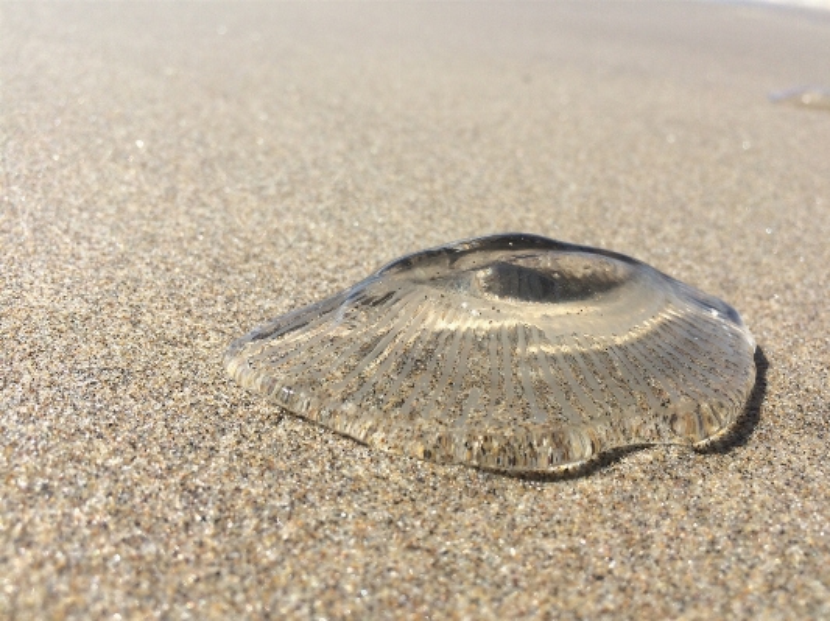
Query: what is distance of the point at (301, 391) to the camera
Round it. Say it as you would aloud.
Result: Eighteen centimetres.
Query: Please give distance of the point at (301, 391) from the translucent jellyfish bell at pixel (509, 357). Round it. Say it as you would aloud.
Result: Three centimetres.
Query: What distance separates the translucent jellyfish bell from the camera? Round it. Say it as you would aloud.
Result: Eighteen centimetres.
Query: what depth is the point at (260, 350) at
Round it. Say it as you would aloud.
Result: Nineteen centimetres.
